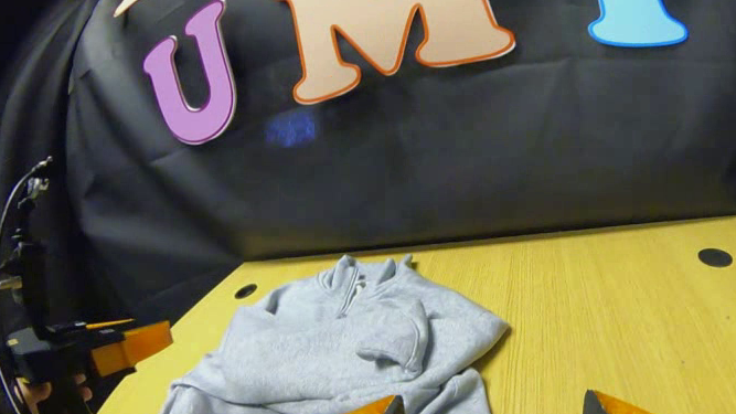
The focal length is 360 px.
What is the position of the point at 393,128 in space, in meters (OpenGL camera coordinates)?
(0.037, 0.151, -0.596)

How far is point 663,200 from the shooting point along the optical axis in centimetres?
44.8

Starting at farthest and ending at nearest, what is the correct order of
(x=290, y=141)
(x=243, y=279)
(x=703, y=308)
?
(x=243, y=279) > (x=290, y=141) > (x=703, y=308)

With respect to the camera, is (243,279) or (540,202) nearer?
(540,202)

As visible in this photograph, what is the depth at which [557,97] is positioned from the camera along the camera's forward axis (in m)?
0.474

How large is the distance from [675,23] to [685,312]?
1.723ft

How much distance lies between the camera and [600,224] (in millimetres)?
525

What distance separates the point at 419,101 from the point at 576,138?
0.264 metres

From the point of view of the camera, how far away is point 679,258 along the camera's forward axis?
1.189 feet

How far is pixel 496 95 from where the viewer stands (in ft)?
1.682

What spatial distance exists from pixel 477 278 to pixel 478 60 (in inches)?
15.56

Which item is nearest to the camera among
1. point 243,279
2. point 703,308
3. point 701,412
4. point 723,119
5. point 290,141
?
point 701,412

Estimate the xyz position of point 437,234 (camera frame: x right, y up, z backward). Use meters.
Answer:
(0.129, -0.058, -0.649)

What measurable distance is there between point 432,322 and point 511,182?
0.309 meters

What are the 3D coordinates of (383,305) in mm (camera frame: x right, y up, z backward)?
(17, -153, -478)

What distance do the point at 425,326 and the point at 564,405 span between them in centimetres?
17.9

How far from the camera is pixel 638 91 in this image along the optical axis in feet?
1.348

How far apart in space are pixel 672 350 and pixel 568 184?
0.356m

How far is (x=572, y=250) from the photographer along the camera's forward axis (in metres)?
0.498

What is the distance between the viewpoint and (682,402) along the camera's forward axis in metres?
0.171

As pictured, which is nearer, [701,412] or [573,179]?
[701,412]

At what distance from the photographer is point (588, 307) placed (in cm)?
35.6

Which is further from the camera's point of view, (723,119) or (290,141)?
(290,141)
